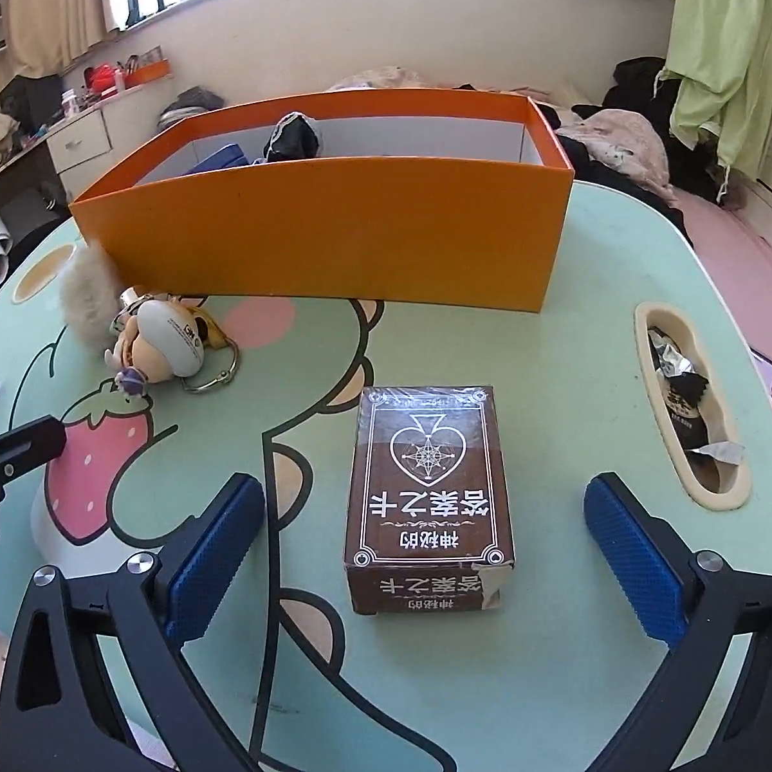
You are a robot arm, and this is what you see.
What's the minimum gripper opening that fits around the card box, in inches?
It's about 1.5 in across.
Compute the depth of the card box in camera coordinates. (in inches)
Close to 3.6 in.
